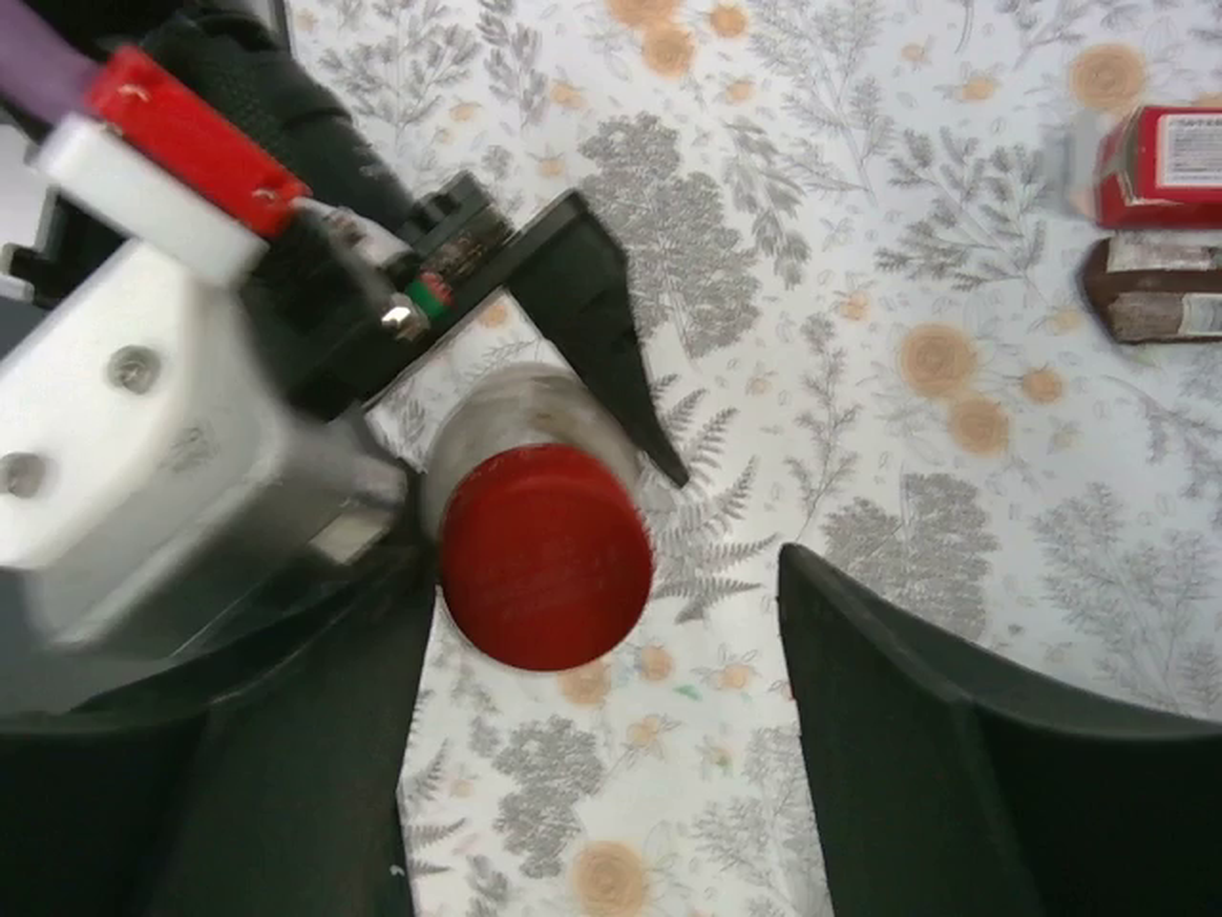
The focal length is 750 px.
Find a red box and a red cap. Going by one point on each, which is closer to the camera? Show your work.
Red box: pixel (1159, 161), depth: about 35.8 cm
Red cap: pixel (545, 543), depth: about 13.1 cm
Compare the depths: 13.1 < 35.8
Closer: red cap
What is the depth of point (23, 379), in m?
0.096
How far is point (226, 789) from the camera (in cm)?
7.0
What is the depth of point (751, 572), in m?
0.402
